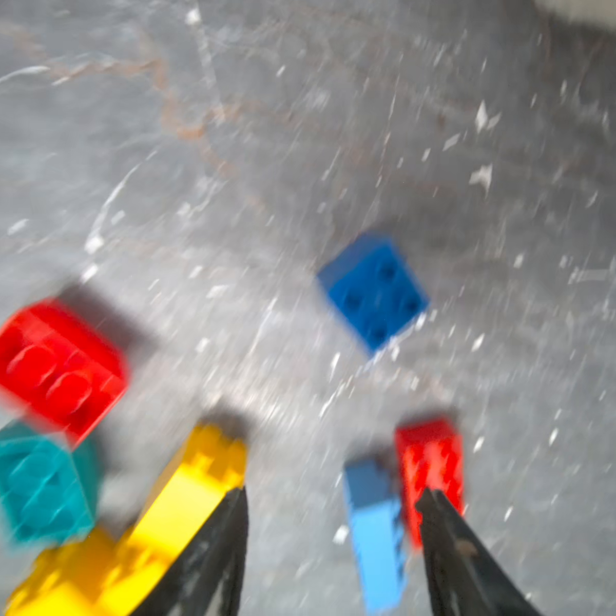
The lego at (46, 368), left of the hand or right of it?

Left!

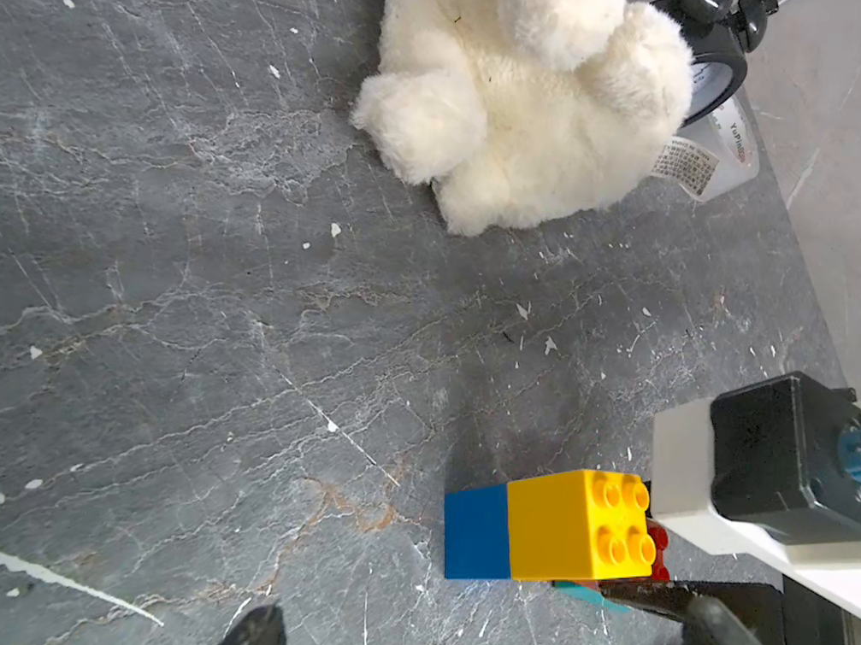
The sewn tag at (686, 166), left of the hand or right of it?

Right!

